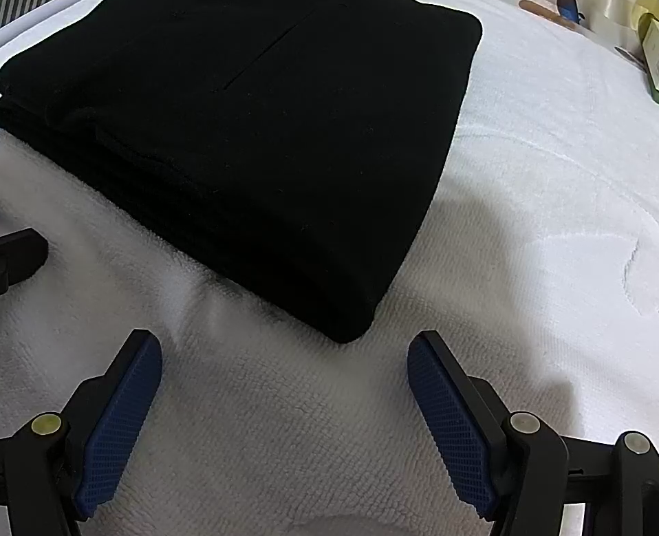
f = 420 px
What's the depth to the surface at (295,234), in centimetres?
~9.8cm
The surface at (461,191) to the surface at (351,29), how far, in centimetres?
~8.4cm
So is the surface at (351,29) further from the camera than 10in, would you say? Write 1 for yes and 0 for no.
0
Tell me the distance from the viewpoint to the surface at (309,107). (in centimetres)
~13.1cm
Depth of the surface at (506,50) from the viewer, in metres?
~0.243m
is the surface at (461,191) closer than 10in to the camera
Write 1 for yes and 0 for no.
1
